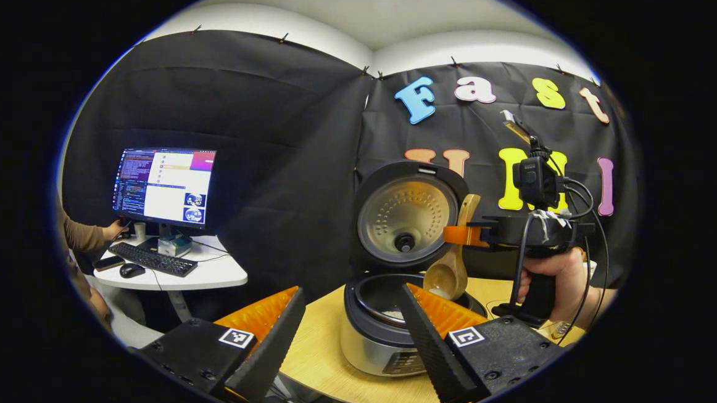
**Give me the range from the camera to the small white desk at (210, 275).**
Somewhere near 14.3 in.

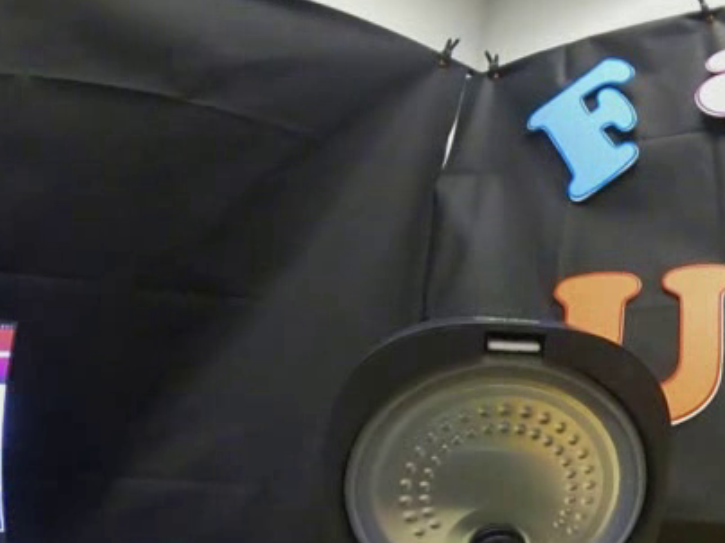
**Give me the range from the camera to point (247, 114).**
Somewhere near 40.6 in.

